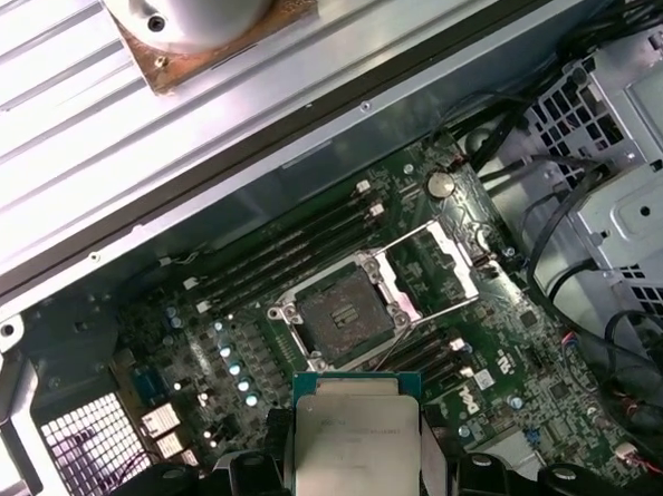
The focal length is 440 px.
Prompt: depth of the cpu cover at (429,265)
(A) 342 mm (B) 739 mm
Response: (A) 342 mm

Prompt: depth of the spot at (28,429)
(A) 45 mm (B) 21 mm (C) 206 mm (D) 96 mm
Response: (C) 206 mm

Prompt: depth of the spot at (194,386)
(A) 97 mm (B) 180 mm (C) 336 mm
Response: (C) 336 mm

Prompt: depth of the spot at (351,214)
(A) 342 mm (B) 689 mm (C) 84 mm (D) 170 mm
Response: (A) 342 mm

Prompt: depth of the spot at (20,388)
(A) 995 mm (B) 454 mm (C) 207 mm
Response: (C) 207 mm

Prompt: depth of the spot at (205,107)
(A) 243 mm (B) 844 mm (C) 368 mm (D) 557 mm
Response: (C) 368 mm

